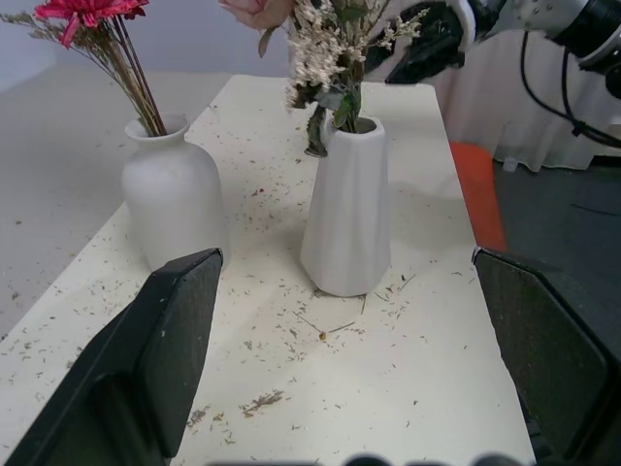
What's the range from the camera to the spot at pixel (378,362) in inches? Digits only.

10.9

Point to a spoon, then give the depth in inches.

Can't see any spoon.

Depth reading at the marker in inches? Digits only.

Marker not visible.

At which pixel can you see the rounded white vase, and how far away, in inches?

(170,198), 10.7 in

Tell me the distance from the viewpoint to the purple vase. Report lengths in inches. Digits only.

Not in frame.

The spot at pixel (549,358) is how far from the camera in inches? Digits only.

2.8

